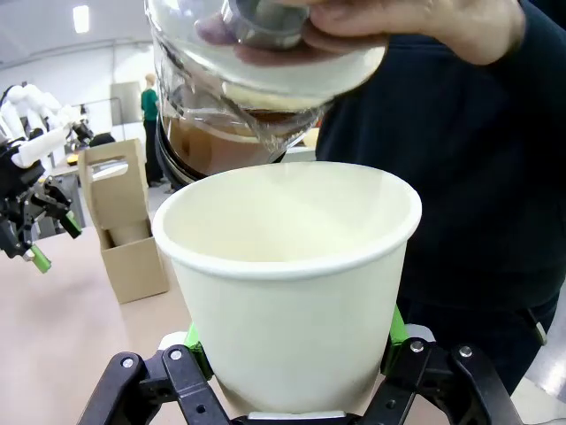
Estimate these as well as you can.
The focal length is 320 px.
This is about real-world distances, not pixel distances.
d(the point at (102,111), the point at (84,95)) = 0.48 metres
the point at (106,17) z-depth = 3.40 metres
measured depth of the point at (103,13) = 3.23 metres
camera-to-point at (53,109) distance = 1.76 metres
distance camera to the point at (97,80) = 4.89 metres
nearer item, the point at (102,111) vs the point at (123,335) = The point at (123,335)
